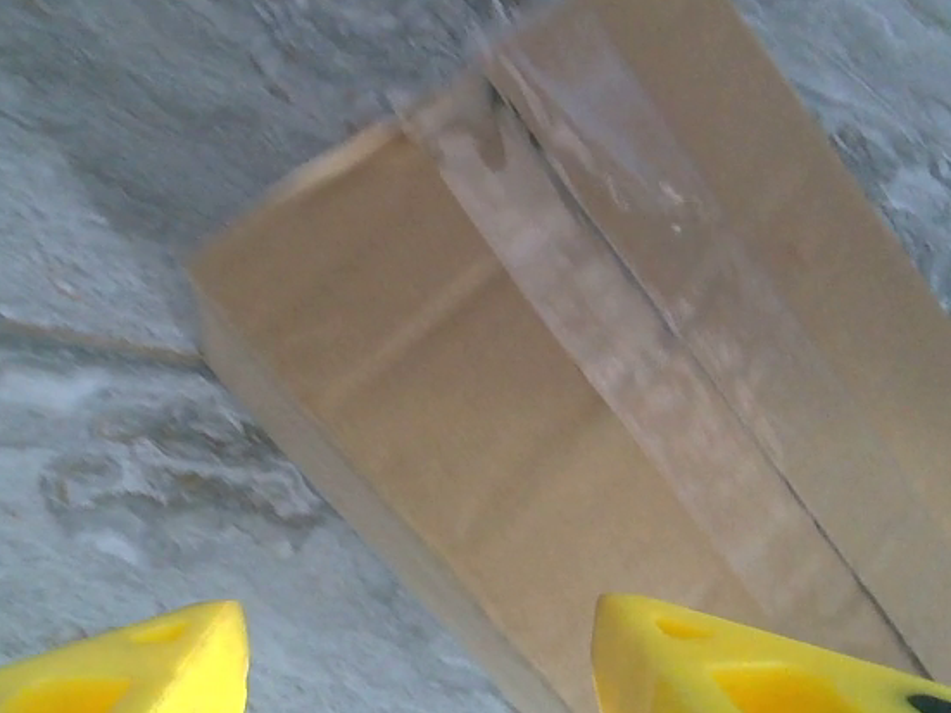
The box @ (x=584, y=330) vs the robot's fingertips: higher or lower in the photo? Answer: higher
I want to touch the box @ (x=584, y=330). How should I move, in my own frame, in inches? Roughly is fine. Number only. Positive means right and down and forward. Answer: [1, -1, 2]
